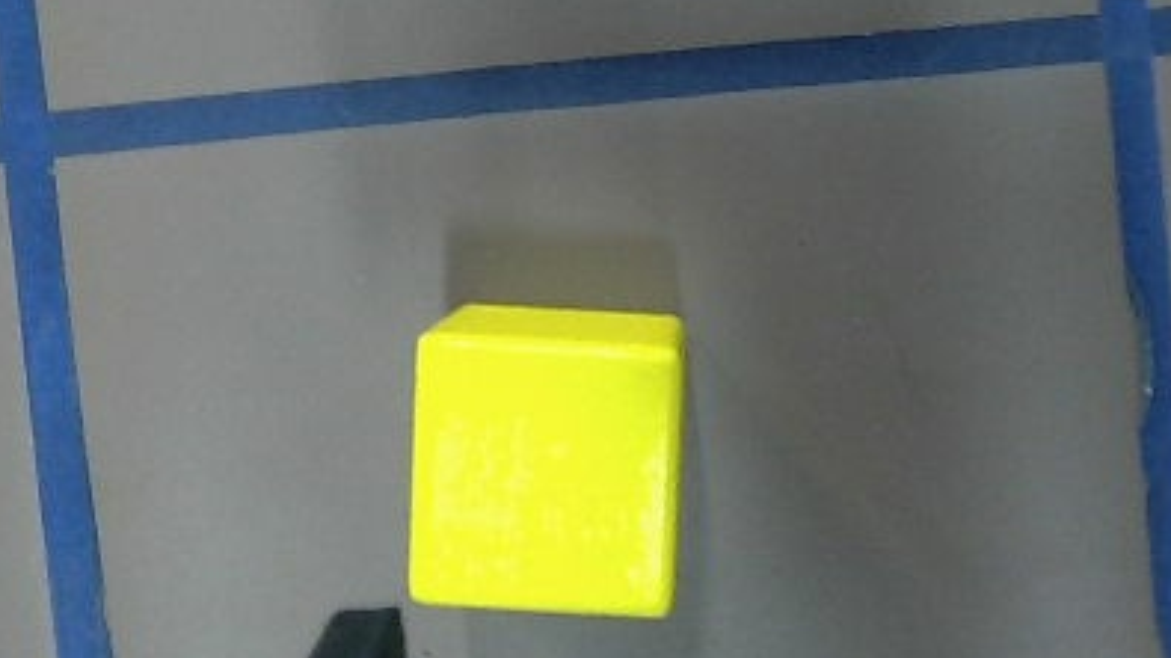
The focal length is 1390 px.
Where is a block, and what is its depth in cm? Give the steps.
Location: (546, 407)
Edges: (412, 454), (676, 465)
Size in the image = sqrt((676 - 412)**2 + (465 - 454)**2) = 264 px
Real size ~ 4.9 cm
Depth = focal length * real size / size in the image = 1390 * 4.9 / 264 = 25.8 cm
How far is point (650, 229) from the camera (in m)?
0.31
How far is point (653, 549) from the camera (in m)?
0.26
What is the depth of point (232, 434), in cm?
31.3
